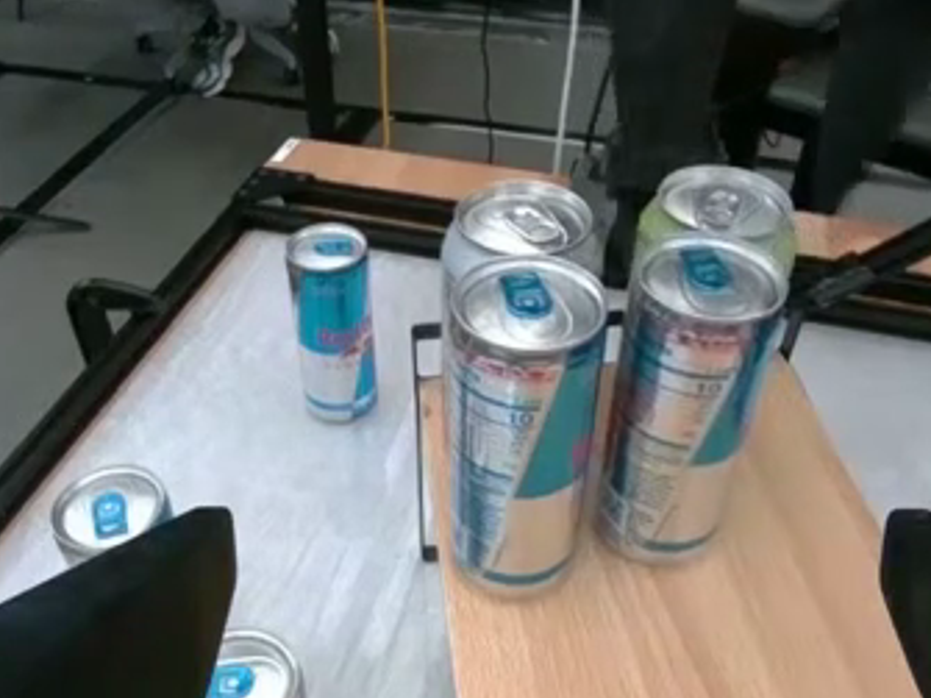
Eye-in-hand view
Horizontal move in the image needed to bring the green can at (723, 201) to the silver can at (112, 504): left.
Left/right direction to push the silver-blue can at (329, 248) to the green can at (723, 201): right.
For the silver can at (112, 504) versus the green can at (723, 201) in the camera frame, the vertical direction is down.
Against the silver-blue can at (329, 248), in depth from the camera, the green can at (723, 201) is closer.
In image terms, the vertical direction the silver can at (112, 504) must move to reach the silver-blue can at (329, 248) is up.
